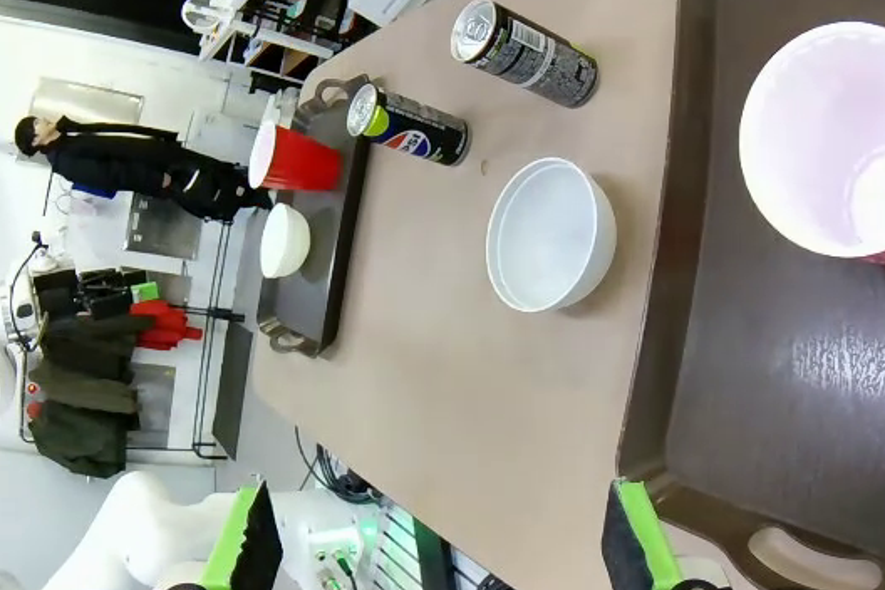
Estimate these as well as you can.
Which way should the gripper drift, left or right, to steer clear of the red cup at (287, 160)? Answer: right
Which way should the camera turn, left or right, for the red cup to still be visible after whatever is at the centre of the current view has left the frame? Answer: left
